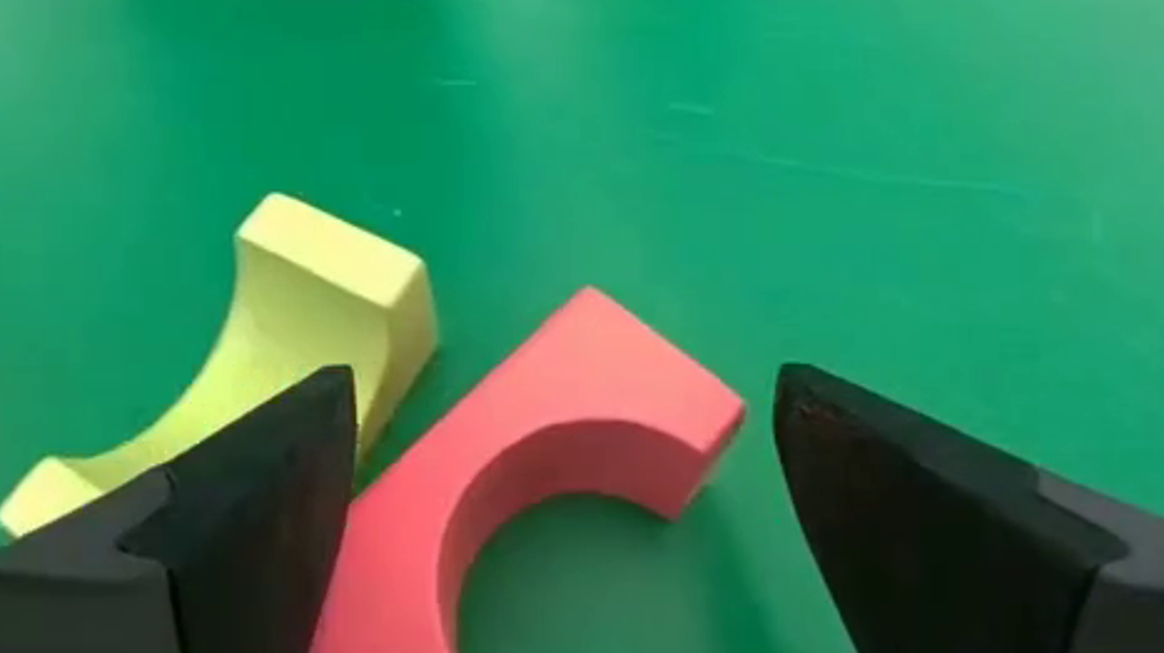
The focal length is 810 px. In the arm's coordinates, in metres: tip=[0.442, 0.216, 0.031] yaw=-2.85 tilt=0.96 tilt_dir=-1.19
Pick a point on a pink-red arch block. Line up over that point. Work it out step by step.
Pink-red arch block: at (519, 479)
Where the gripper would land: (562, 391)
Offset right in the picture ≈ -0.007 m
Offset up in the picture ≈ -0.008 m
Picture right, in the arm's axes = (cos(yaw), sin(yaw)) = (cos(-2.85), sin(-2.85)) = (-0.958, -0.287)
Picture up, in the arm's axes = (-sin(yaw), cos(yaw)) = (0.287, -0.958)
Move = offset right × picture right + offset up × picture up = -0.007 × (-0.958, -0.287) + (-0.008) × (0.287, -0.958) = (0.004, 0.010) m
Target = tip + move = (0.442, 0.216) + (0.004, 0.010) = (0.446, 0.226) m
Distance to move = √(0.004² + 0.010²) = 0.011 m
Lined up already (within 0.02 m)? 0.011 < 0.02, so yes
